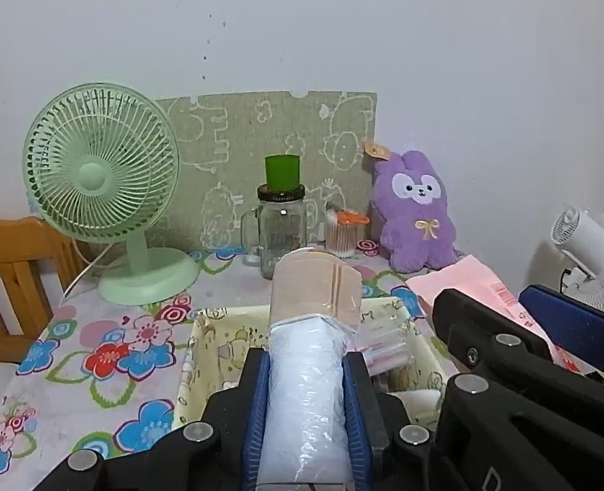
camera proximity point (68, 44) vs point (551, 194): point (68, 44)
point (298, 7) depth from viewpoint: 55.5 centimetres
extra camera distance point (310, 226) compared to point (226, 474): 64.4 centimetres
point (418, 452) z-depth: 6.7 centimetres
